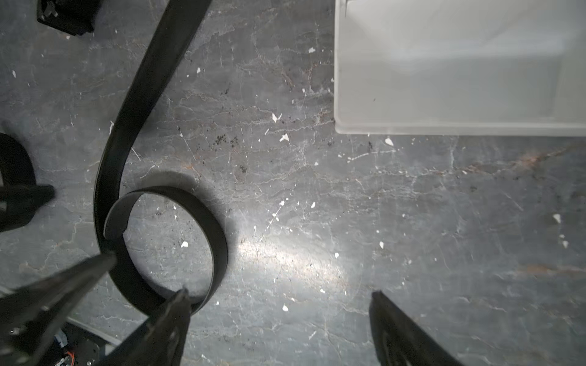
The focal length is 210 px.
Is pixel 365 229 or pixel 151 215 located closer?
pixel 365 229

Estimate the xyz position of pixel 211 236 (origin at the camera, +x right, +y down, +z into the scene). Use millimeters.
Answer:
(-92, 62, 254)

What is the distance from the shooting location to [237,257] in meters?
0.274

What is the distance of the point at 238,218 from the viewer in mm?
266

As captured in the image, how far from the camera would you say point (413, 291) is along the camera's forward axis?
0.753 feet

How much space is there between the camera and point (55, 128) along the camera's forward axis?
0.317m

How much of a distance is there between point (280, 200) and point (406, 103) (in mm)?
165

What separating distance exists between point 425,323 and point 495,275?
0.280 ft

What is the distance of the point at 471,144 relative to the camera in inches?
7.88

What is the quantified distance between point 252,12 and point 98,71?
0.232 metres

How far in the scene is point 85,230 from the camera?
1.083ft

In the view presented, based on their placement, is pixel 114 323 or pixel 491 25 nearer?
pixel 491 25

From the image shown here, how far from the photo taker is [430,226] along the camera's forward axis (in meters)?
0.217

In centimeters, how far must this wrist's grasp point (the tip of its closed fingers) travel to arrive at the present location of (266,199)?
16.4

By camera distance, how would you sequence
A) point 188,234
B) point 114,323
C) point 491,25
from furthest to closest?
1. point 114,323
2. point 188,234
3. point 491,25

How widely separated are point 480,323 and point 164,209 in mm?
400

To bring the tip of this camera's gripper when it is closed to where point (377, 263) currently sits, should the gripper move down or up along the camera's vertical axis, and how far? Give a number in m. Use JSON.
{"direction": "down", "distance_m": 0.034}

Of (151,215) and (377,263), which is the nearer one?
(377,263)

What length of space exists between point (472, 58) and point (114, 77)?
0.418 meters

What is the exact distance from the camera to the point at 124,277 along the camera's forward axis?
30.1 cm

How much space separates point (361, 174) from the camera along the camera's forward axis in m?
0.226

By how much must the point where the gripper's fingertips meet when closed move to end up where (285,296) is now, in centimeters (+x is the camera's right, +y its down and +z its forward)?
(-0.1, 8.6, 17.0)

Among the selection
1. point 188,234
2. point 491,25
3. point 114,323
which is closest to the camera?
point 491,25

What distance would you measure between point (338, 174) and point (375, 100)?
3.18 inches

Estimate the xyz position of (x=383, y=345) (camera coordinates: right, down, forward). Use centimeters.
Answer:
(4.2, 6.4, 8.7)

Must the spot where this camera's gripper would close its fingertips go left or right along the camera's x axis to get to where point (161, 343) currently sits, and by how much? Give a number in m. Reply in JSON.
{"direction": "left", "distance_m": 0.040}

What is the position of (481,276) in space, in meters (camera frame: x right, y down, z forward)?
(0.204, 0.090, 0.212)
